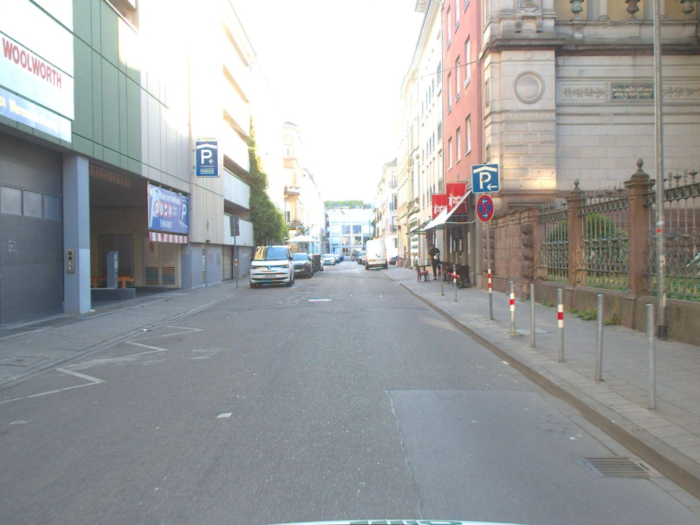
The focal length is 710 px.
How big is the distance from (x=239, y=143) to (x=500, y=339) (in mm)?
34832

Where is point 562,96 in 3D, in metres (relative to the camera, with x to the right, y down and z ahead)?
(7.54, -5.64, 24.85)

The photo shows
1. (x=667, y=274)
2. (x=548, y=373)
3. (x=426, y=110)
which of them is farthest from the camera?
(x=426, y=110)

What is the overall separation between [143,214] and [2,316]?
16051mm

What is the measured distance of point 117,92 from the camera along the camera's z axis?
21.2 meters

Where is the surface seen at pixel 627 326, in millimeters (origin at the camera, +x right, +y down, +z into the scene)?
(4766, 1047, 12009)

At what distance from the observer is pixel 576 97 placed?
81.5ft

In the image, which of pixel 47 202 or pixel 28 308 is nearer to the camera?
pixel 28 308

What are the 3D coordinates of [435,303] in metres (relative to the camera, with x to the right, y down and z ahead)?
(2.51, 1.14, 20.56)

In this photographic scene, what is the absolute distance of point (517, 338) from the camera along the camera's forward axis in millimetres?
11763

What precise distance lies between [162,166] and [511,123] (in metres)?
12.6

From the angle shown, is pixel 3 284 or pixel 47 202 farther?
pixel 47 202

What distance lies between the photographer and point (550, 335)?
38.5 feet

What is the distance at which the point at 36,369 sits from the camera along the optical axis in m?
10.4

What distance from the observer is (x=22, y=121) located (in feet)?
49.5

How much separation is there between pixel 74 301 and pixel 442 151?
2378 cm

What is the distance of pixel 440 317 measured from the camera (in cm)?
1686

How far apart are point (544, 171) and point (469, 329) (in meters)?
11.2

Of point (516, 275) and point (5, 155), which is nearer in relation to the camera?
point (5, 155)

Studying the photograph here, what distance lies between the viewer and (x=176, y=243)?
30.9 metres

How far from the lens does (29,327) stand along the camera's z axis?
48.5 ft

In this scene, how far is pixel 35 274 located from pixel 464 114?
61.0 feet

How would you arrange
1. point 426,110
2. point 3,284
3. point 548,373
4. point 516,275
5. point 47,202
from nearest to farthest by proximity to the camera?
point 548,373
point 3,284
point 47,202
point 516,275
point 426,110
